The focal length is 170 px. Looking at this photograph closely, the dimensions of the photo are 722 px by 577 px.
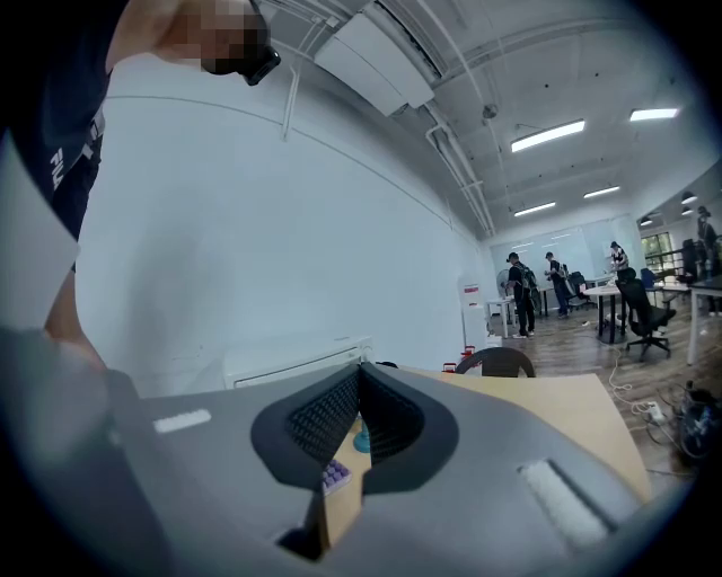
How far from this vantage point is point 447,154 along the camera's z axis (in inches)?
66.72

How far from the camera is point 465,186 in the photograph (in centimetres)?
220.8

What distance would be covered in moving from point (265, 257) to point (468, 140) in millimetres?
3421

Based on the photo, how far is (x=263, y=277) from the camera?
58.7 centimetres

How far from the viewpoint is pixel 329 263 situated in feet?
2.654

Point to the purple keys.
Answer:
[334,472]

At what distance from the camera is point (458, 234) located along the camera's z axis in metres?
2.520

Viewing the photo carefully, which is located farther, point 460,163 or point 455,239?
point 455,239

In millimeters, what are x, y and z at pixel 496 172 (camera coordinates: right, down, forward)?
(2801, -2333, 2613)

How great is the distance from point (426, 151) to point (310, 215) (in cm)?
265.6

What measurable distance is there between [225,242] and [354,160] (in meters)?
1.066

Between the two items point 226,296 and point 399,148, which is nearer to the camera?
point 226,296

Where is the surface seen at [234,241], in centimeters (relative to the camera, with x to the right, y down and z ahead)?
(-47.0, -15.8, 53.0)

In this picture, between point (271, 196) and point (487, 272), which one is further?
point (487, 272)

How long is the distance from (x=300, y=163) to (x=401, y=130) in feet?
6.463

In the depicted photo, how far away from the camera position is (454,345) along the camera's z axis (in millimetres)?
1736

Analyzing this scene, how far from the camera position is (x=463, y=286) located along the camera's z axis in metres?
2.091

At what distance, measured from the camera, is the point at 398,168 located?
1557mm
